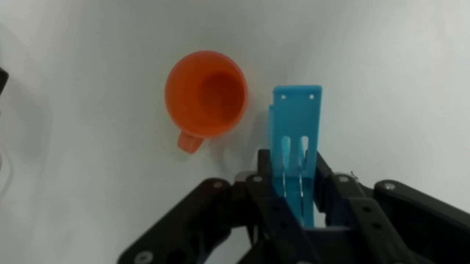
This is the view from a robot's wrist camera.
the orange cup width estimate: 6.1 centimetres
closer to camera (the blue peg vs the pale table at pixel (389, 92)): the blue peg
spatial distance the pale table to the blue peg at pixel (297, 117): 10.0 centimetres
distance from camera to the orange cup: 21.7 centimetres
